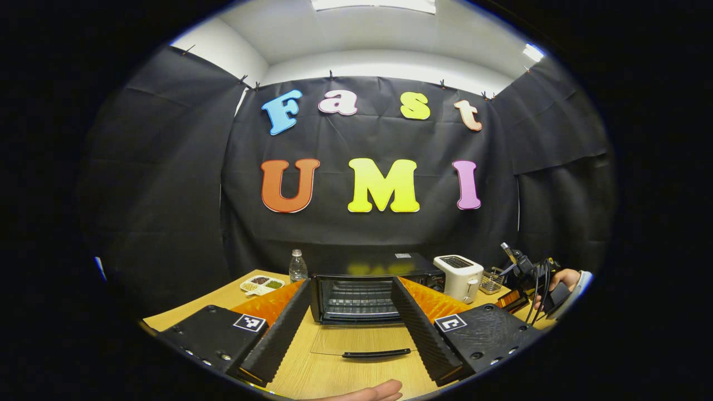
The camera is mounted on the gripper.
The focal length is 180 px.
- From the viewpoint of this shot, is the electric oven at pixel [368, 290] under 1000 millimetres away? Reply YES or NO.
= YES.
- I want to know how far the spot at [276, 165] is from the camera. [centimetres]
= 85.4
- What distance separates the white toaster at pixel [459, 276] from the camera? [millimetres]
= 435
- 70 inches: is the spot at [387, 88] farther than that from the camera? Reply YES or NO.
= NO.
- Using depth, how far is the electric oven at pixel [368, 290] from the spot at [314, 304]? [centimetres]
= 24.4
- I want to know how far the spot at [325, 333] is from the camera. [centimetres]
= 34.8
